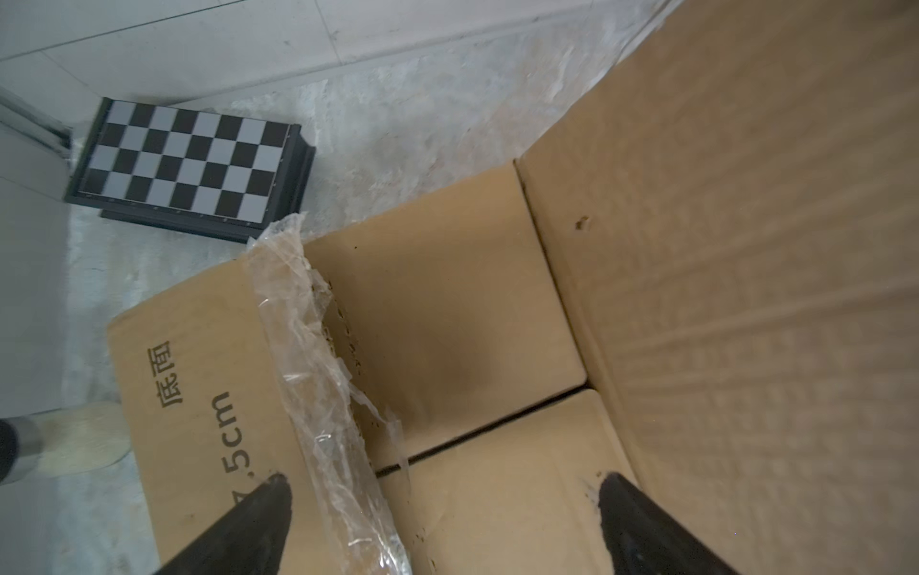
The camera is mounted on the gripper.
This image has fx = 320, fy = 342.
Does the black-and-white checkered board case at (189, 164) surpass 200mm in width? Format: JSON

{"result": false}

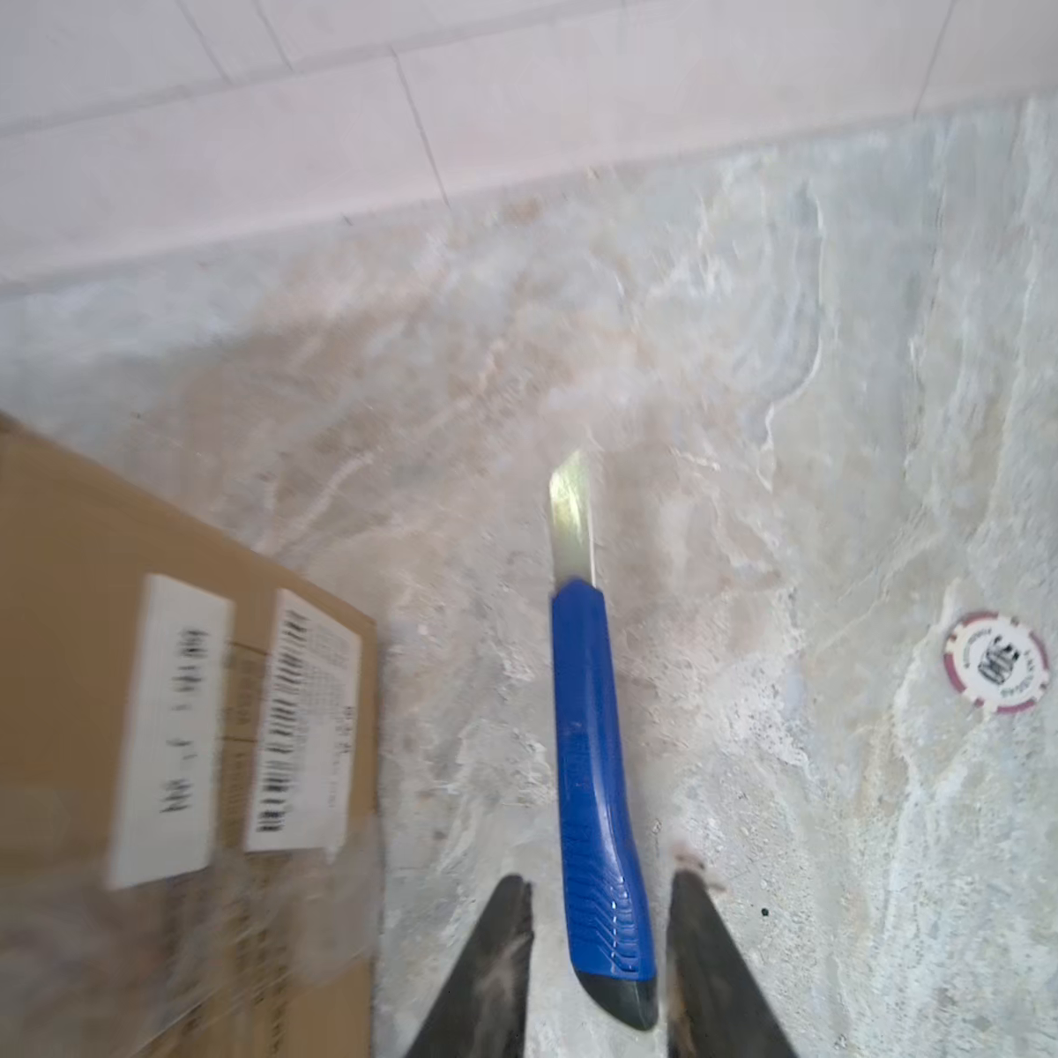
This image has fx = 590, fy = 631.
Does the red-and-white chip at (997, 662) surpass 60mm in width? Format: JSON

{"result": false}

